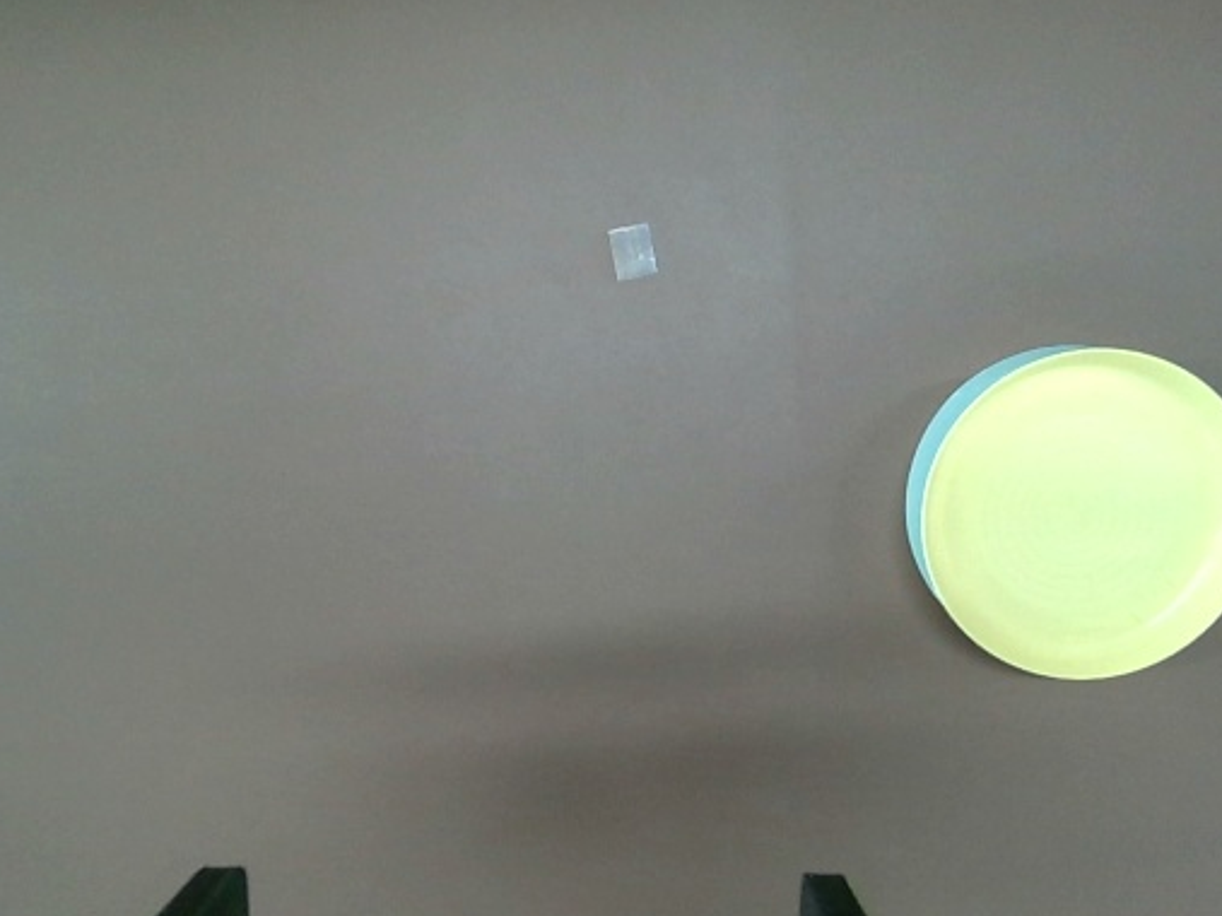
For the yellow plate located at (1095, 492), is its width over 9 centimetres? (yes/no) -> yes
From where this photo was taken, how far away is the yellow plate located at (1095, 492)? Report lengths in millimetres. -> 517 millimetres
